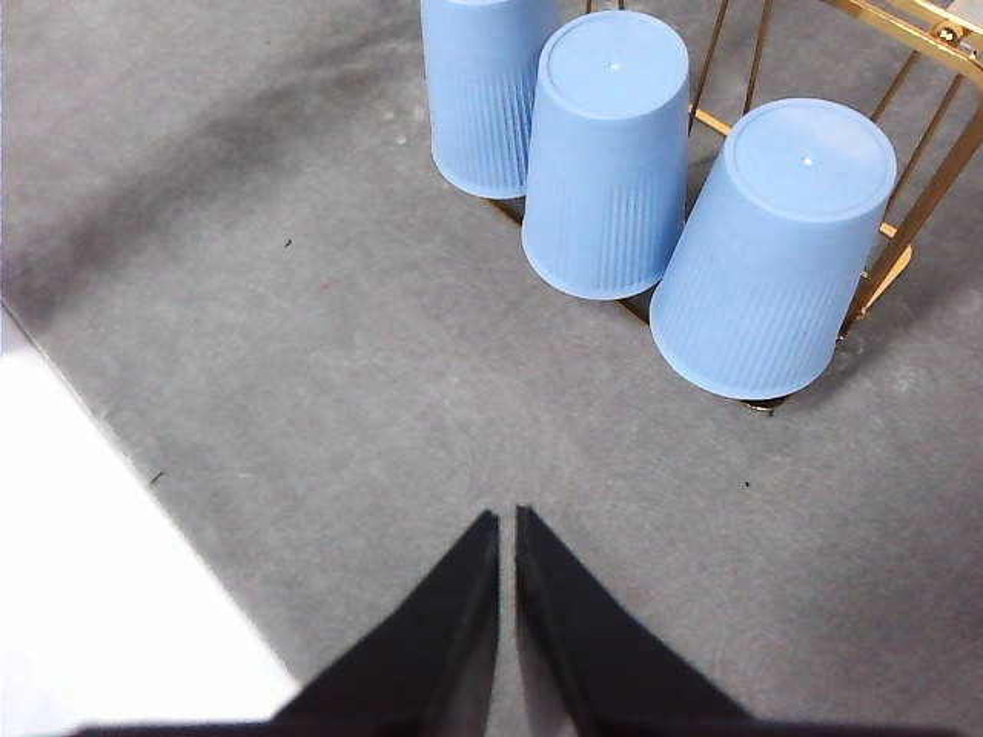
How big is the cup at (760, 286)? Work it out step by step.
Physical size: about 12.0 cm
Opposite edges: (712, 392), (843, 106)
Size in pixels = sqrt((843 - 712)^2 + (392 - 106)^2) = 315 px
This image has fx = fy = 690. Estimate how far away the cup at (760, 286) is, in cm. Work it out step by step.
Distance from the camera = focal length * physical size / size in pixels = 690 * 12.0 / 315 = 26.3 cm
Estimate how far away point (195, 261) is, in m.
0.439
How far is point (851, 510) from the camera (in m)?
0.325
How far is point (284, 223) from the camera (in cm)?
44.1
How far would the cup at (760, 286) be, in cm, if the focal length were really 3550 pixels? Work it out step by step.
Distance from the camera = focal length * physical size / size in pixels = 3550 * 12.0 / 315 = 135.2 cm
